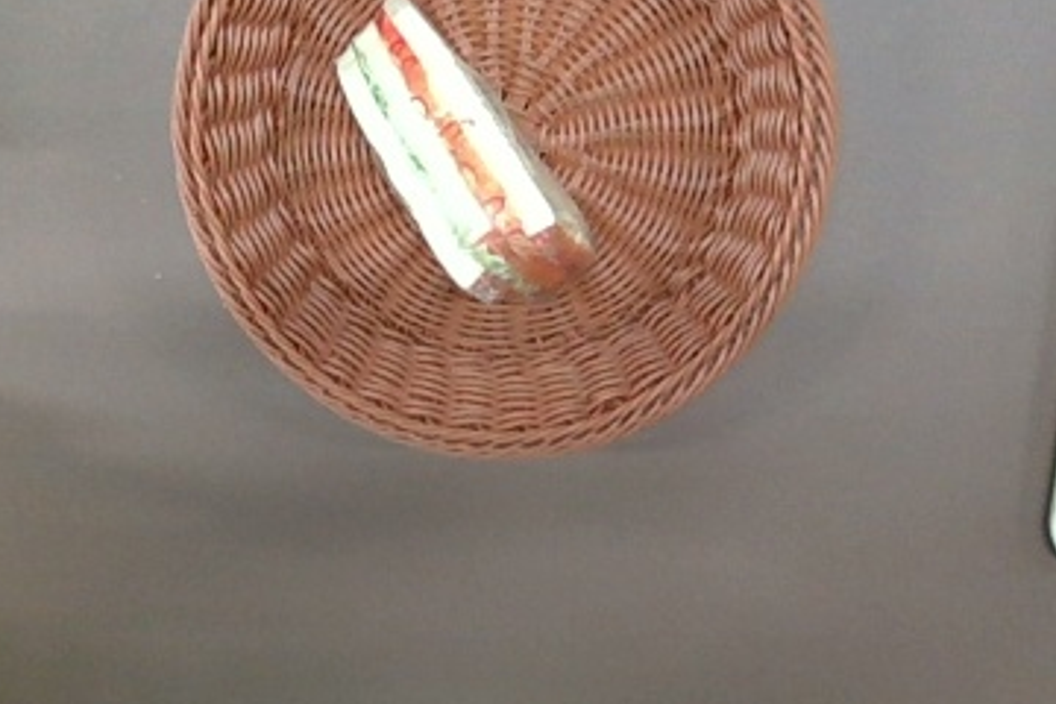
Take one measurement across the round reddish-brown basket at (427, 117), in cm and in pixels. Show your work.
Real size ~ 29.0 cm
Edge pixels: (174, 117), (834, 117)
Apparent size = 834 - 174 = 660 px
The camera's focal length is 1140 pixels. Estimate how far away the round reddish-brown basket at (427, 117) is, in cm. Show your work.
Depth = focal length * real size / apparent size = 1140 * 29.0 / 660 = 50.1 cm
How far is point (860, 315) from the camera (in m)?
0.573
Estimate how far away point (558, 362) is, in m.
0.568
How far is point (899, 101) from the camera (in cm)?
54.0
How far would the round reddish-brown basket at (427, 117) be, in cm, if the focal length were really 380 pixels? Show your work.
Depth = focal length * real size / apparent size = 380 * 29.0 / 660 = 16.7 cm
